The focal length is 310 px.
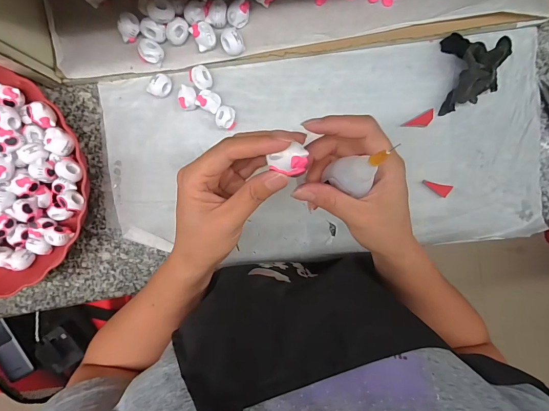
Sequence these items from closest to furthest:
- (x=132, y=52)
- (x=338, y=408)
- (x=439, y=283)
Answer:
(x=338, y=408), (x=439, y=283), (x=132, y=52)

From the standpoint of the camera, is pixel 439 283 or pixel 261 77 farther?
pixel 261 77

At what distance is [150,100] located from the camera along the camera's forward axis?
13.84 inches

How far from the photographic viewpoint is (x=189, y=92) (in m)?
0.339

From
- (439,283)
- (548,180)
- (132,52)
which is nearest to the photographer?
(439,283)

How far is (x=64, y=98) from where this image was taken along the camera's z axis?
35.4cm

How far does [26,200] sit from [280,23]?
330mm

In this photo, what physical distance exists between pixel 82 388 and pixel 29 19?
34.2 cm

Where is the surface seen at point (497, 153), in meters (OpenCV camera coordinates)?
(0.273, -0.063, 0.373)

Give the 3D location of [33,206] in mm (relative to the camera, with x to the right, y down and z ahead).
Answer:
(-259, 1, 336)

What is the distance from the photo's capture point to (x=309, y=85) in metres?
0.358

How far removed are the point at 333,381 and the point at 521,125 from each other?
377mm

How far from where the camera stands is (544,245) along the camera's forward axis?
119.1 cm

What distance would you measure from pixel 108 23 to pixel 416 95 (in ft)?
1.147

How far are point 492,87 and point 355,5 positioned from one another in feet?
0.591

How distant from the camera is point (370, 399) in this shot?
18.3cm

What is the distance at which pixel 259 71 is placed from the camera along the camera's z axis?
14.06 inches

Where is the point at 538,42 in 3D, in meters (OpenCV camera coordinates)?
(0.312, -0.192, 0.363)

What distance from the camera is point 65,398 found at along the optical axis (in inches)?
9.86

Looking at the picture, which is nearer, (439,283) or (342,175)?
(342,175)

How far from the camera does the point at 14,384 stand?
596 millimetres

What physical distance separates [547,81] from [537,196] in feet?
0.453

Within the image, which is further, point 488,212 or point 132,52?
point 488,212
